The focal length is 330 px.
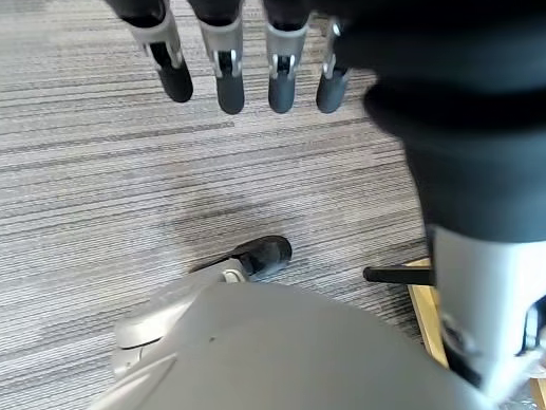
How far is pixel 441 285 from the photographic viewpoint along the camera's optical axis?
8.0 cm

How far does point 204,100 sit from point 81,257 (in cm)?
33.7

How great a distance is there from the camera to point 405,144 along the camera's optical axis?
0.214ft

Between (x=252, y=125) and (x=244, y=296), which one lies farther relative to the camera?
(x=252, y=125)

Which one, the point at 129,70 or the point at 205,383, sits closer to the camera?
the point at 205,383

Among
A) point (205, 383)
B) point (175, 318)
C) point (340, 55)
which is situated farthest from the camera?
point (175, 318)

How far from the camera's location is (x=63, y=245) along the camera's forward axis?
0.511 metres

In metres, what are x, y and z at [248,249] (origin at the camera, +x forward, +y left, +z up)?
(0.556, 0.041, -0.076)

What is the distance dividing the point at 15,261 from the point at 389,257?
630mm

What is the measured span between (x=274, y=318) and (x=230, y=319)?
3.0 cm

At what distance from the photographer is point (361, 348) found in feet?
0.405

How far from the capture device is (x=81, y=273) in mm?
511

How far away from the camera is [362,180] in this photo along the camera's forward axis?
0.659m

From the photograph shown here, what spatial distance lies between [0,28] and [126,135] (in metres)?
0.263

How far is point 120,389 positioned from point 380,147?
64.6cm

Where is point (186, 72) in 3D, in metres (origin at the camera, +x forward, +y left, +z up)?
(0.149, 0.039, 0.059)

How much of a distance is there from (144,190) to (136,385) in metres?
0.456

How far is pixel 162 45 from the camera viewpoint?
12.6 cm

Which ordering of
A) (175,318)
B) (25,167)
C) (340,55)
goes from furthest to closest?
1. (25,167)
2. (175,318)
3. (340,55)

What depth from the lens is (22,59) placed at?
1.769 ft

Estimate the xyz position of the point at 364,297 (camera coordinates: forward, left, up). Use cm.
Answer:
(61.2, -17.0, -17.2)

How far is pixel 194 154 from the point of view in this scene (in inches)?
23.00

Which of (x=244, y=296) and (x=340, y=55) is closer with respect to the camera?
(x=340, y=55)
